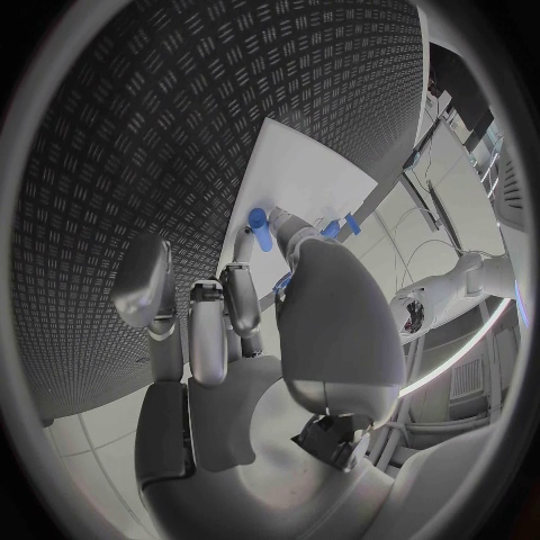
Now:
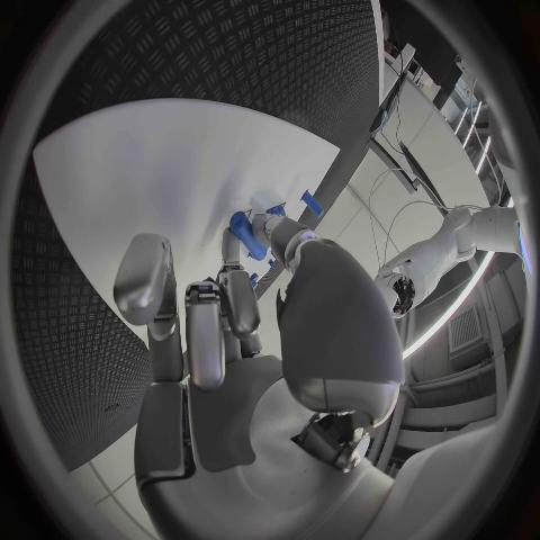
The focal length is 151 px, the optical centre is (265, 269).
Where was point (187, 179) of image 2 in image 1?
[305, 188]
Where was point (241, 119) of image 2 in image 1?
[337, 162]
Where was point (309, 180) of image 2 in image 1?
[352, 204]
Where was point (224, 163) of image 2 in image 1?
[321, 185]
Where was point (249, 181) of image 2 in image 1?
[325, 199]
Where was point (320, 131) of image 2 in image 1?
[368, 170]
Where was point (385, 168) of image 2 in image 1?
[413, 205]
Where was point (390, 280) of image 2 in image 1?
[405, 302]
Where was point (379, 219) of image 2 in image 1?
[400, 251]
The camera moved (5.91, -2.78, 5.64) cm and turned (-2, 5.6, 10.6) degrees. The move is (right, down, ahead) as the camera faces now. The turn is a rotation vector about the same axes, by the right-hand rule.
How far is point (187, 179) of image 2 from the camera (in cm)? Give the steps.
In image 1: (305, 188)
Lens distortion: too large to triangulate
Depth ≈ 7.6 cm
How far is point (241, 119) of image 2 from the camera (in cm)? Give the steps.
In image 1: (337, 162)
Lens distortion: too large to triangulate
Depth ≈ 7.7 cm
